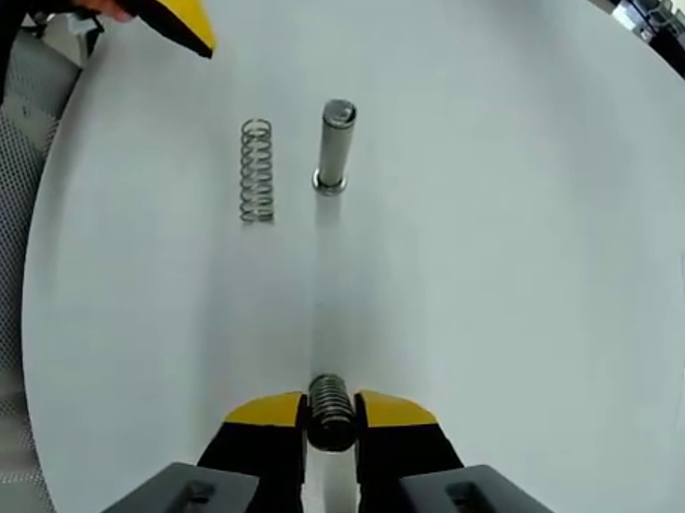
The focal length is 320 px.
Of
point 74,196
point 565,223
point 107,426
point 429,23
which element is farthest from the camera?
point 429,23

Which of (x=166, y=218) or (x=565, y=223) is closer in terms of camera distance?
(x=166, y=218)

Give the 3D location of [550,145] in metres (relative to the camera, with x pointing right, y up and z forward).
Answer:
(0.150, 0.079, 0.184)

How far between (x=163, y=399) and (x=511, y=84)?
0.984 ft

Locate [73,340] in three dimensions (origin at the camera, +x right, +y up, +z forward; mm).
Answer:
(-146, -47, 123)

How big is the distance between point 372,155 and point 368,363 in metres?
0.104

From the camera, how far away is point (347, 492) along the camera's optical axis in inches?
4.93

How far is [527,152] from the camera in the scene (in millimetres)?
178

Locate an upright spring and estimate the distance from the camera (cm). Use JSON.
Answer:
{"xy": [331, 412], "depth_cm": 10.0}

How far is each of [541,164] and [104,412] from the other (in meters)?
0.301

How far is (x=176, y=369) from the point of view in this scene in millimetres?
129

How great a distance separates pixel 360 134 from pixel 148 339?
153 mm

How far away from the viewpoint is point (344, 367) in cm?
13.9

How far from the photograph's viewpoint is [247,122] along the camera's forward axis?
0.145 meters

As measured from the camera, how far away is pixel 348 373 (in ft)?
0.454

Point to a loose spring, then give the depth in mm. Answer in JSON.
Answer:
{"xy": [256, 170], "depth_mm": 153}

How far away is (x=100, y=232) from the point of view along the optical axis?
0.137m

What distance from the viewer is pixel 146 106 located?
156 millimetres

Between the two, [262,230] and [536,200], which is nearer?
[262,230]
